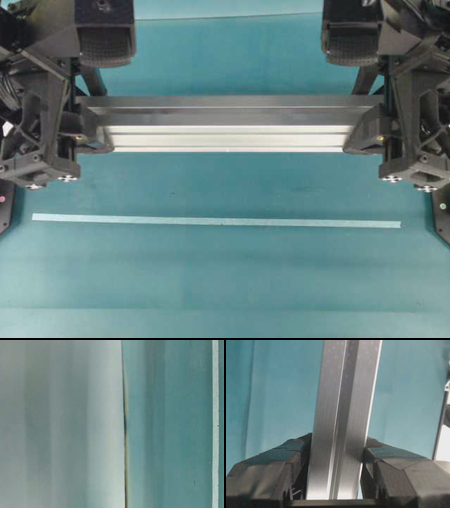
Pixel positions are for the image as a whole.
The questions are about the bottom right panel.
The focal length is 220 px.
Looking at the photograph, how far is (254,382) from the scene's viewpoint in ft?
1.429

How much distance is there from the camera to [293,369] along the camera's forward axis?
439 millimetres

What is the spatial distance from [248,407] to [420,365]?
0.382 metres

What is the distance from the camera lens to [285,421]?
45.1 cm

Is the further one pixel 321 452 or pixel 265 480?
pixel 321 452

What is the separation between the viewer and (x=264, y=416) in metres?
0.446

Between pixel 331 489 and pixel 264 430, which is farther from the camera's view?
pixel 264 430

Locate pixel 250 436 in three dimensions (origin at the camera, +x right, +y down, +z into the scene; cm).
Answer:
(-16.9, 3.0, 44.9)

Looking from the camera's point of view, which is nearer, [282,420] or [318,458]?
[318,458]

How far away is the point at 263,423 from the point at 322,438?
356 mm

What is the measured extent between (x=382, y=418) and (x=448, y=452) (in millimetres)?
180

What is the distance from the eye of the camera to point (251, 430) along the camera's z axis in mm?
447

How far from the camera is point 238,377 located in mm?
432

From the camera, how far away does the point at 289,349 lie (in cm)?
43.2

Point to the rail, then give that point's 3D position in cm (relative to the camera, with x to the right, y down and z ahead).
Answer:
(343, 420), at (0.5, -0.1, 12.0)

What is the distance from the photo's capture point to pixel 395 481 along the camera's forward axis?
72mm

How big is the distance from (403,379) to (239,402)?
35.3 centimetres

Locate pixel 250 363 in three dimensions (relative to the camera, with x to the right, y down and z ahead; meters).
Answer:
(-0.162, -0.114, 0.431)
